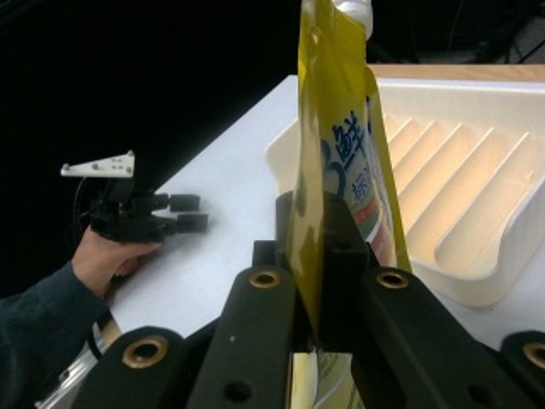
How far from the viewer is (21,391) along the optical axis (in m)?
0.399

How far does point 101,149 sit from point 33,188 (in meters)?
0.221

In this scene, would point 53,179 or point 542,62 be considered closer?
point 53,179

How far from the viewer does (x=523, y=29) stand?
162.8 centimetres

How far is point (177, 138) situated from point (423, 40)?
46.39 inches

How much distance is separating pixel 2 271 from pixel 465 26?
6.239ft

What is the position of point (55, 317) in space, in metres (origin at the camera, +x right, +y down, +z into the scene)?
(-0.251, 0.131, 0.424)

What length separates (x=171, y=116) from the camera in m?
1.252

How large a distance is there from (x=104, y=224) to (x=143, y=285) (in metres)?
0.093

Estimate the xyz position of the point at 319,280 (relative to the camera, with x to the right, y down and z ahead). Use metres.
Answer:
(0.010, 0.016, 0.079)

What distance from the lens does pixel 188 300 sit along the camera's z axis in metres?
0.410

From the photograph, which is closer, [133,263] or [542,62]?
[133,263]

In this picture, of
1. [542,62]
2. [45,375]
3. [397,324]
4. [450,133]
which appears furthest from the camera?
[542,62]

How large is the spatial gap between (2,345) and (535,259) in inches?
20.46

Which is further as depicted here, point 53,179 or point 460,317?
point 53,179

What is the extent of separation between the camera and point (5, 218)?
1045 mm

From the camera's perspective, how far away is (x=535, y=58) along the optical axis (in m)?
1.453

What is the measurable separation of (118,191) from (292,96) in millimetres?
363

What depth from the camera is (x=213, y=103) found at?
1.333 metres

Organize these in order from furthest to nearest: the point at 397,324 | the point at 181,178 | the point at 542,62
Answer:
the point at 542,62 > the point at 181,178 > the point at 397,324

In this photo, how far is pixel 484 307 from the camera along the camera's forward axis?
267 millimetres

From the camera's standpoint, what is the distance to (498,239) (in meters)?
0.298

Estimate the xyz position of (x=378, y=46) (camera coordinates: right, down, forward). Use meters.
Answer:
(0.448, -0.665, 1.558)
